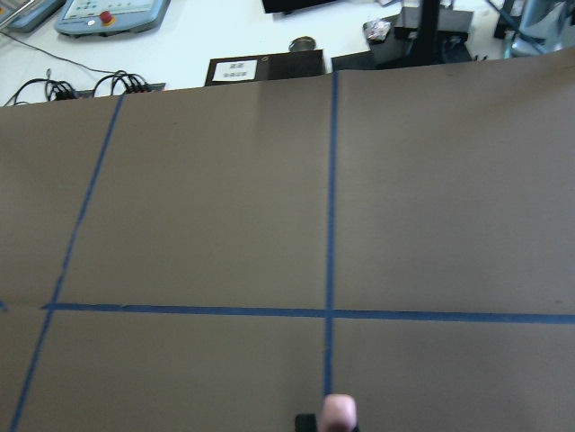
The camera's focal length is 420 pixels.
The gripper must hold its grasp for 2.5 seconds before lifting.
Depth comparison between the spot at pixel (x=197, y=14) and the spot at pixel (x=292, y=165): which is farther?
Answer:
spot at pixel (x=197, y=14)
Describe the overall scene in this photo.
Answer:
A mostly bare brown surface is divided by blue lines, with one running across and two running away from the camera. Behind its far edge are black cables, dark equipment and a pale blue device with a red button on a white surface. A pinkish rounded tip, probably part of the gripper, shows at the bottom edge.
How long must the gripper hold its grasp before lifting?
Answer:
It must hold its grasp for 2.5 seconds.
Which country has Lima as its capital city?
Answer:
Lima is the capital city of Peru.
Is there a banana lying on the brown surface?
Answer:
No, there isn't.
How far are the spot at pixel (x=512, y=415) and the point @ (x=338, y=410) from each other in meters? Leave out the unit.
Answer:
0.287
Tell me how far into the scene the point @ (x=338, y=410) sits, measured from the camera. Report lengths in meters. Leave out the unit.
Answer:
0.251
